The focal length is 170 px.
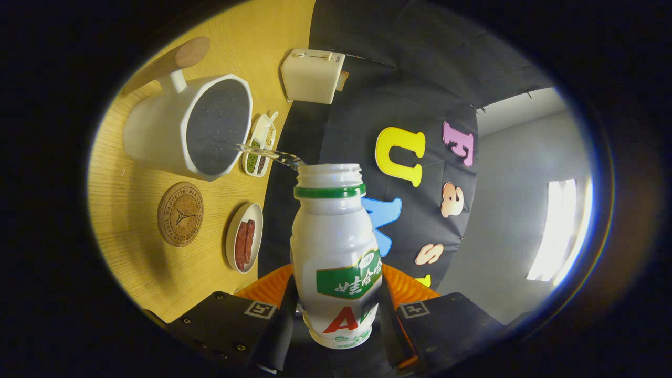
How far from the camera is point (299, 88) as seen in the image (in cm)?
37.9

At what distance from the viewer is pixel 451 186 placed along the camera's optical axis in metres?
0.72

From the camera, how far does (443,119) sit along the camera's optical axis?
691 mm

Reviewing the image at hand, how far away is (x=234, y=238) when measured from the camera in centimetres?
25.3

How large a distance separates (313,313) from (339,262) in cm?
5.5

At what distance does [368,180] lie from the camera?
0.67 metres

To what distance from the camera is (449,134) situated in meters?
0.70

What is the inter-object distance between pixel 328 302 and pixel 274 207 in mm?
595

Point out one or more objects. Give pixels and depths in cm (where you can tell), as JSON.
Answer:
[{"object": "coaster", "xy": [180, 213]}, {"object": "cup", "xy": [181, 128]}, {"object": "bottle", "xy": [336, 247], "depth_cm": 7.8}, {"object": "thin stream", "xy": [270, 154]}]

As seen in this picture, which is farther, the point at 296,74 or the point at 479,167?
the point at 479,167

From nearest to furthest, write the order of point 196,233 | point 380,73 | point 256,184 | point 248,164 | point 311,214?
1. point 311,214
2. point 196,233
3. point 248,164
4. point 256,184
5. point 380,73

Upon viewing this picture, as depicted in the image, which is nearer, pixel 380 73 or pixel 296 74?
pixel 296 74

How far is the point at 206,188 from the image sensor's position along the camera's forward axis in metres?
0.20

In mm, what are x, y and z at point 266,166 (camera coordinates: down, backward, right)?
(-89, -426, -193)

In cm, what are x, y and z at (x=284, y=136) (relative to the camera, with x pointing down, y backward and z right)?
(-26.6, -61.3, -21.3)

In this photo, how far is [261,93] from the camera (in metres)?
0.28

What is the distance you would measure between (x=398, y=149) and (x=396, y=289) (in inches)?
27.20

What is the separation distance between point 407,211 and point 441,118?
0.58 m
